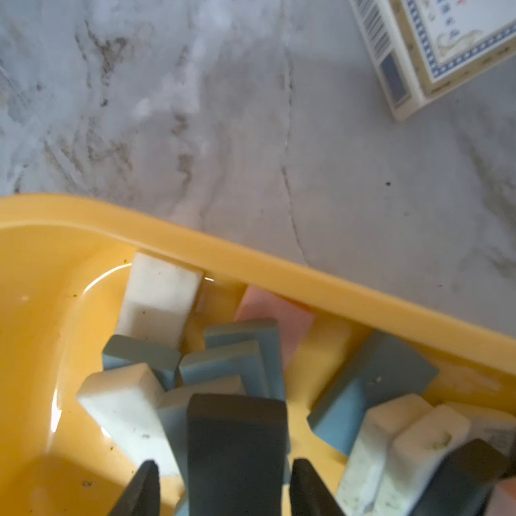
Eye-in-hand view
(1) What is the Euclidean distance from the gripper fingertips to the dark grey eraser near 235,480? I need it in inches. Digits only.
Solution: 0.6
